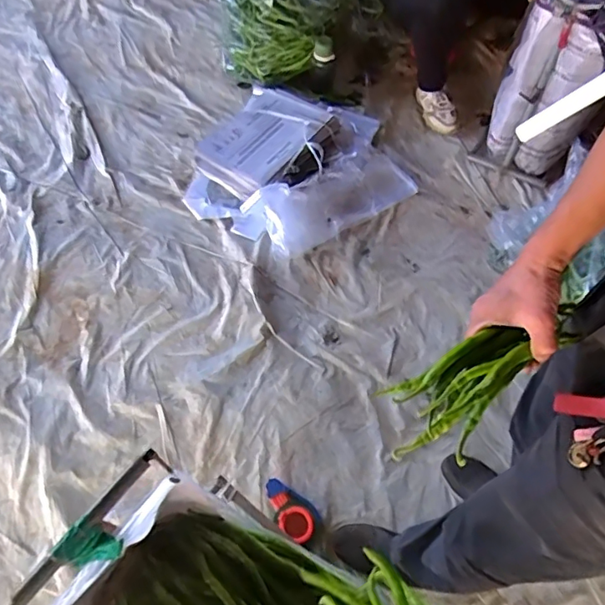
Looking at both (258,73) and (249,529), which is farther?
(258,73)

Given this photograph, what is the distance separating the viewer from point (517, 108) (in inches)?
58.65

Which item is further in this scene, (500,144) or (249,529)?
(500,144)

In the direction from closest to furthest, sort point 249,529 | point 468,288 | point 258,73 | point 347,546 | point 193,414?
point 249,529
point 347,546
point 193,414
point 468,288
point 258,73

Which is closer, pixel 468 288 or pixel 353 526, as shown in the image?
pixel 353 526

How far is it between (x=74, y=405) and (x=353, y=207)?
93.5cm

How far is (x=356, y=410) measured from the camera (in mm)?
1306

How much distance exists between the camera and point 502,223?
1.359 metres

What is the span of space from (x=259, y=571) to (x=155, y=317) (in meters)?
0.849

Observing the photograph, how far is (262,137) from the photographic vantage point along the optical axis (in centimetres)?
167.3

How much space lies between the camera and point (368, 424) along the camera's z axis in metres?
1.285

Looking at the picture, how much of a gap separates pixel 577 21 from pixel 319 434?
44.72 inches

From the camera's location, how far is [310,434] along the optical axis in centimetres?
129.0

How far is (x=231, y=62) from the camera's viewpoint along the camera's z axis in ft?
6.069

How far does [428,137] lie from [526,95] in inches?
14.00

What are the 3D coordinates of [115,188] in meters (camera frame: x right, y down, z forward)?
(-0.584, -0.357, 1.675)

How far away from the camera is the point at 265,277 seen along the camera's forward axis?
1502 millimetres

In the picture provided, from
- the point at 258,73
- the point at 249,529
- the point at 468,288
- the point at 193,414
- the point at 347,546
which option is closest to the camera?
the point at 249,529

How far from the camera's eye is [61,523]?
3.761 feet

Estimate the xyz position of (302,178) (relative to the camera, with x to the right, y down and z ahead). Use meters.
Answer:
(0.001, -0.367, 1.585)

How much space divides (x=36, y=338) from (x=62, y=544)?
93.7cm

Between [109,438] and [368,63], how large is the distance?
1516 mm

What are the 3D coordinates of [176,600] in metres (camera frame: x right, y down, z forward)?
(-0.160, 0.379, 0.680)
